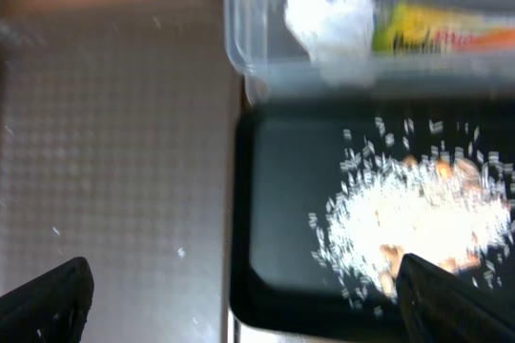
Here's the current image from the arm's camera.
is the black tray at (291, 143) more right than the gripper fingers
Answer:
Yes
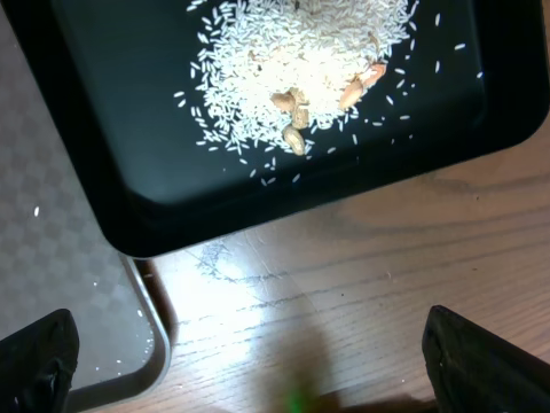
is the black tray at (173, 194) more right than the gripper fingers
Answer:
No
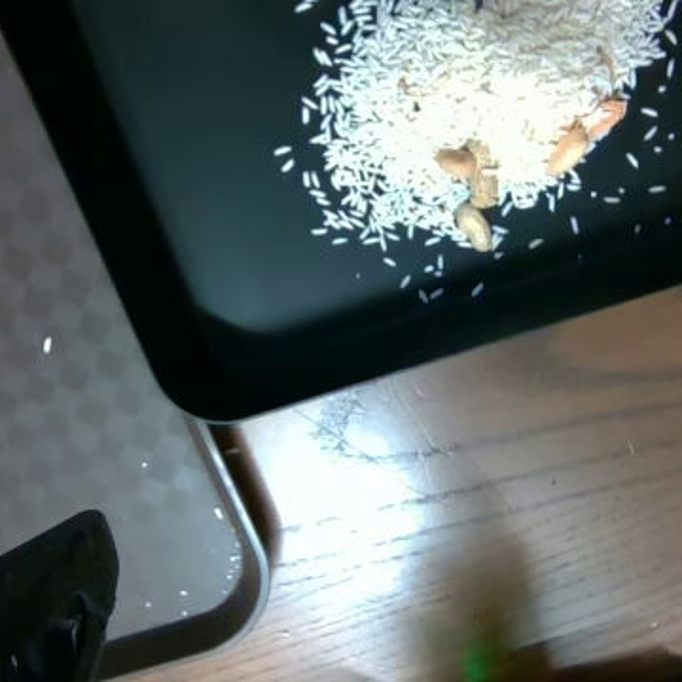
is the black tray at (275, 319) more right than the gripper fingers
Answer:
No
